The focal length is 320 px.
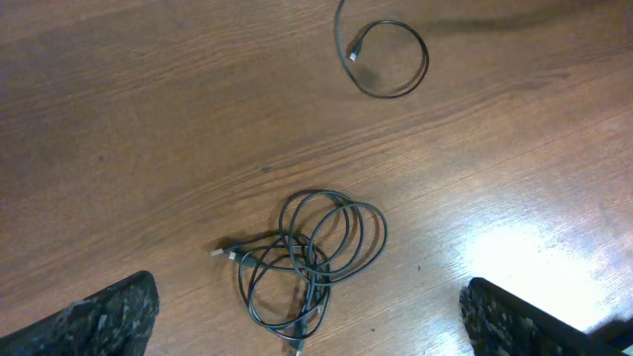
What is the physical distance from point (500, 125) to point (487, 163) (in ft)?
0.189

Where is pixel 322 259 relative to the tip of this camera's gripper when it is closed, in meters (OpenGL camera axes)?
(0.007, -0.058, -0.269)

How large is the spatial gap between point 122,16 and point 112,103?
0.356 feet

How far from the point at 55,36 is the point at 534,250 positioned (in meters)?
0.626

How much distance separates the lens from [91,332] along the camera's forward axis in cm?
6.7

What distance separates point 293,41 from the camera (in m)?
0.399

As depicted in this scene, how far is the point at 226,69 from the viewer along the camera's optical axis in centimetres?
38.3

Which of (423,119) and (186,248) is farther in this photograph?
(423,119)

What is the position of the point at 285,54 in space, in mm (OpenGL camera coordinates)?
(-39, 152, -395)

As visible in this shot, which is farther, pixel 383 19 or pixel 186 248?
pixel 383 19

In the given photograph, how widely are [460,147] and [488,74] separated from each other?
113 mm

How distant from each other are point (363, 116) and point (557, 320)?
1.129ft

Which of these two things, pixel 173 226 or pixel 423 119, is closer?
pixel 173 226

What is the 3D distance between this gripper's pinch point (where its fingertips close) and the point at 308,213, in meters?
0.274

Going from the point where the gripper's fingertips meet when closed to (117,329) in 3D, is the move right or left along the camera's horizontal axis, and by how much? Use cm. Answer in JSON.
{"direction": "left", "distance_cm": 4.7}

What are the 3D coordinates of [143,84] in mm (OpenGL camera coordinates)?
(-200, 108, -368)

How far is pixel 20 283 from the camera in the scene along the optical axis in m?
0.322

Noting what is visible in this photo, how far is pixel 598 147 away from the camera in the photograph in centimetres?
43.2

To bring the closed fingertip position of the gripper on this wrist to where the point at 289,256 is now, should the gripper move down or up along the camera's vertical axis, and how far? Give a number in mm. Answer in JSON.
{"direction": "down", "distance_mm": 54}

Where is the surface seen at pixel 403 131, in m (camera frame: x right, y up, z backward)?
(0.107, 0.059, -0.399)

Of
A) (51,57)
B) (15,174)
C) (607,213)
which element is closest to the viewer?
(15,174)

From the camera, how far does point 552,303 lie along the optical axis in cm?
39.1

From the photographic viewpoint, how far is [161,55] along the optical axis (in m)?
0.375

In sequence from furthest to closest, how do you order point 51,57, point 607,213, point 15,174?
point 607,213 → point 51,57 → point 15,174

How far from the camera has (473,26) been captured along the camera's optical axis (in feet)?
1.428

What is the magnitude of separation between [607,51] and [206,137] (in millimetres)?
568

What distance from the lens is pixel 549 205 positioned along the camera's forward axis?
410 mm
